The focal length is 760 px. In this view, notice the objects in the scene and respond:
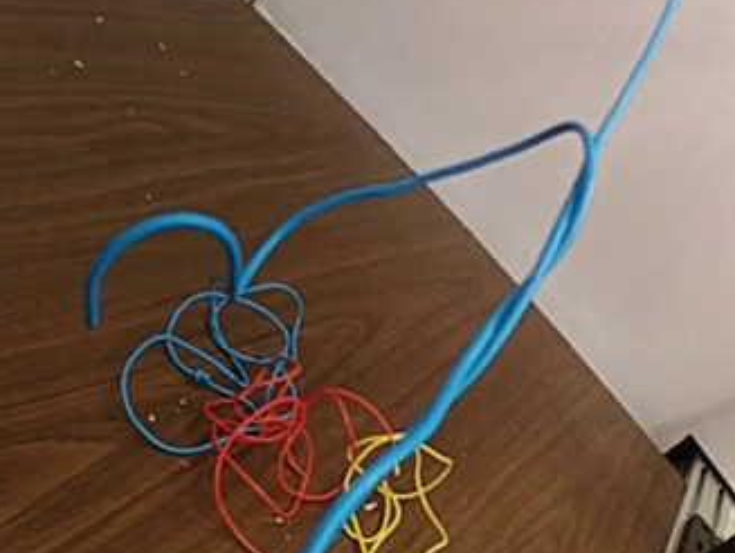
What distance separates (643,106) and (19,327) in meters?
0.588

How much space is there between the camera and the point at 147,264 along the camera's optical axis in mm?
401

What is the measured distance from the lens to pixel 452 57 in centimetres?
76.6

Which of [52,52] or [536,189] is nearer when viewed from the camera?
[52,52]

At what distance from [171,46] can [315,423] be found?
0.372 metres

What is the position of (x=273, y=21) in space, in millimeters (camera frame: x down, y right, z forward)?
(-305, -109, 865)

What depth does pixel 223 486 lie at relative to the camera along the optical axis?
330mm

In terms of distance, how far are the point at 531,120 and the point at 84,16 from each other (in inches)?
17.17

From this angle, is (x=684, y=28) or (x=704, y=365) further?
(x=704, y=365)

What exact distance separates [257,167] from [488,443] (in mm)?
258

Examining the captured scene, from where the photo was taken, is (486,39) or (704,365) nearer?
(704,365)

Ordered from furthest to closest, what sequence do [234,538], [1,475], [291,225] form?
[291,225], [234,538], [1,475]

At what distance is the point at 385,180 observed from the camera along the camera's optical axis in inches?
26.84

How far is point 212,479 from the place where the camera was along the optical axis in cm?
32.8

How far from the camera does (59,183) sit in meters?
0.397

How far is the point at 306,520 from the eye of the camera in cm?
34.8

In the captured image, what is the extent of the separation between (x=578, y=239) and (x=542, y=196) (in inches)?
2.20

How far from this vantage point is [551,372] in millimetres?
626

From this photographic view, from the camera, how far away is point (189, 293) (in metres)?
0.408

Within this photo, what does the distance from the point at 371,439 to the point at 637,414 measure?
16.59 inches

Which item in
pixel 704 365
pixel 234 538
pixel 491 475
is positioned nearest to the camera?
pixel 234 538

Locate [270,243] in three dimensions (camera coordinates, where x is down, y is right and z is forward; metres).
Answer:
(-0.021, -0.062, 0.482)

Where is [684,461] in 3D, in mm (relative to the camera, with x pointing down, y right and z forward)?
(188, 324, 712)
